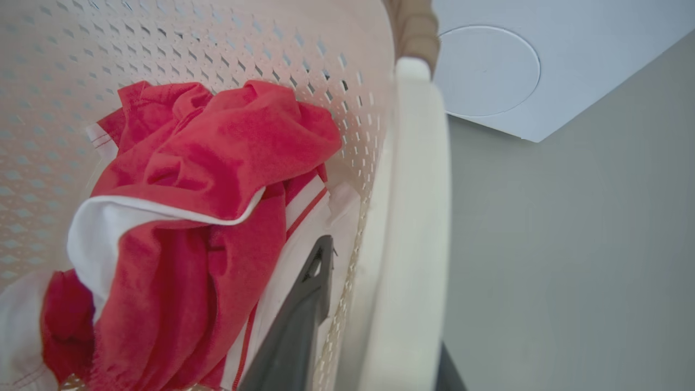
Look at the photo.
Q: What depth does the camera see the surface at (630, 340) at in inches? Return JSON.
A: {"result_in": 7.1}
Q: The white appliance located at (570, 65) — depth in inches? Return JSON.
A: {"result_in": 7.2}
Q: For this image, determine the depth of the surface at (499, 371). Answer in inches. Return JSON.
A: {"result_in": 7.5}
